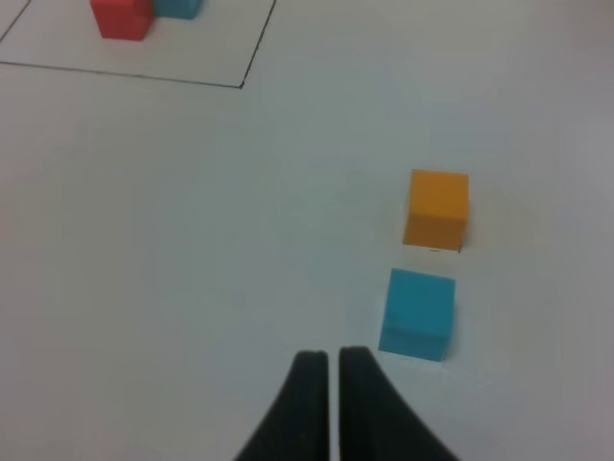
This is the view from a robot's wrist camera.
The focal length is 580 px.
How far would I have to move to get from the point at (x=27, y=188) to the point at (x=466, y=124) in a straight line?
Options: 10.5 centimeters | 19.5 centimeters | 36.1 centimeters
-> 36.1 centimeters
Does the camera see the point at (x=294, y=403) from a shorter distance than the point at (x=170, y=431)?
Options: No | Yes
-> Yes
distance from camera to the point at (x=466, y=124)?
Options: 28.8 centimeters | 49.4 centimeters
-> 49.4 centimeters
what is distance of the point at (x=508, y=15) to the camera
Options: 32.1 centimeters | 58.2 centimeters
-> 58.2 centimeters
